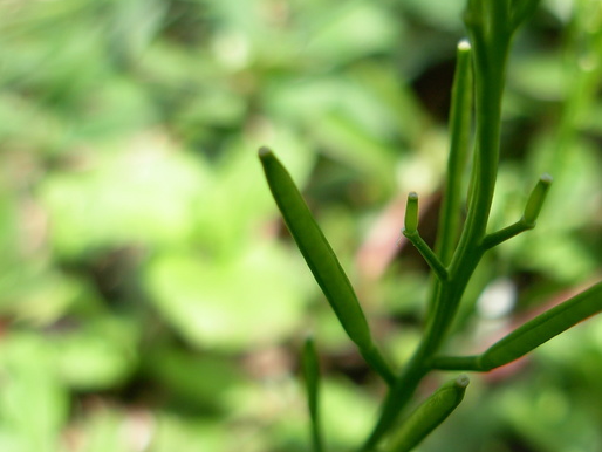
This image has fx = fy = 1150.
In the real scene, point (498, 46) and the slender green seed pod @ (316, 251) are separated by 2.1 cm, point to point.
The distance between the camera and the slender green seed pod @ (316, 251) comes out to 9.0 cm.
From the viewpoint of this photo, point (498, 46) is 8.6 cm away.
